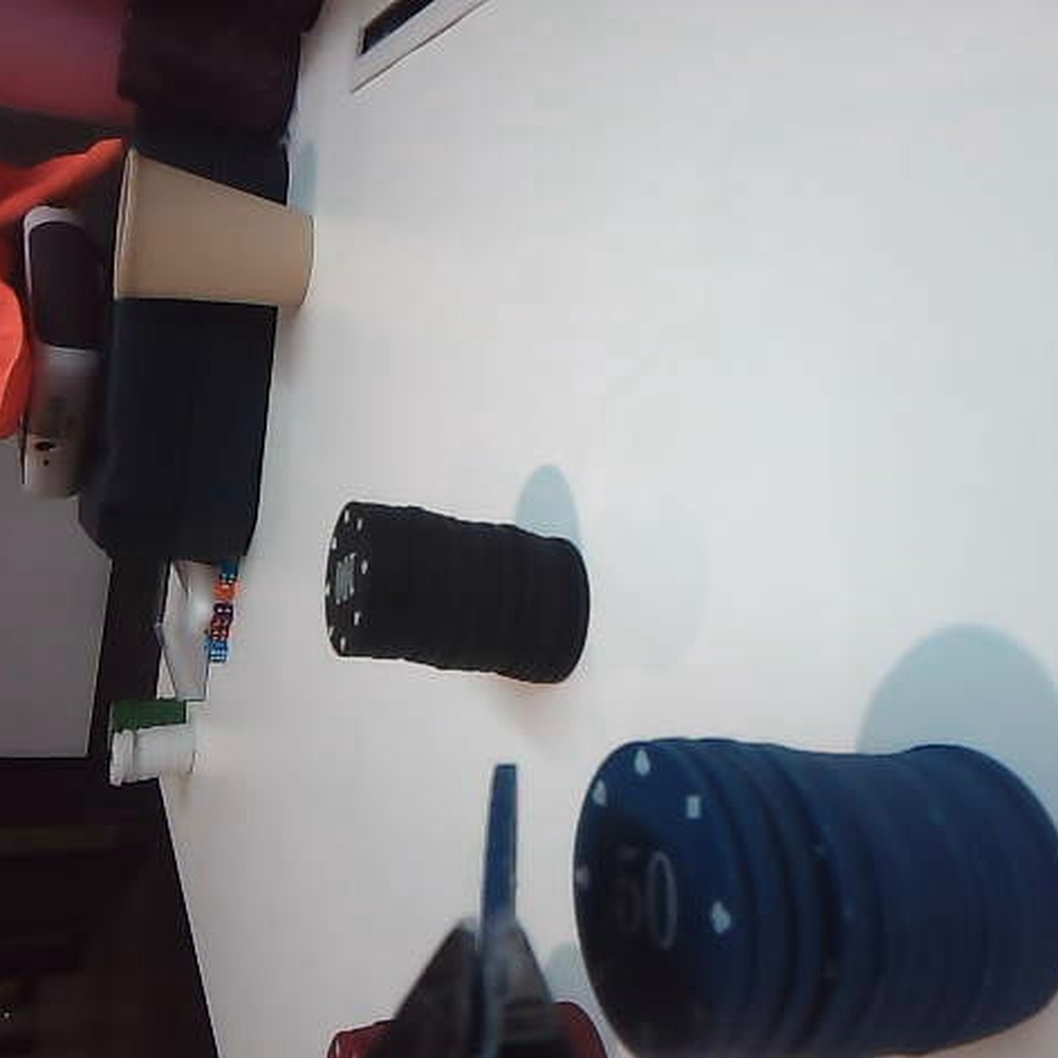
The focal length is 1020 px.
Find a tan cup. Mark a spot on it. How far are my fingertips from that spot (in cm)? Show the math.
Where the fingertips would meet: at (486, 931), depth ≈ 9.6 cm
Tan cup: at (198, 236), depth ≈ 52.4 cm
Forward = object depth − fingertip depth = 52.4 − 9.6 = 42.8 cm
Right of the fingertips ≈ -18.7 cm
Down from the fingertips ≈ -19.0 cm
Straight-line distance = √(forward² + right² + down²) = √(42.8² + (-18.7)² + (-19.0)²) = 50.4 cm
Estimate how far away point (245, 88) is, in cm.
64.6
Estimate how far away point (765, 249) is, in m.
0.204
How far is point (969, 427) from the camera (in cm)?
15.5
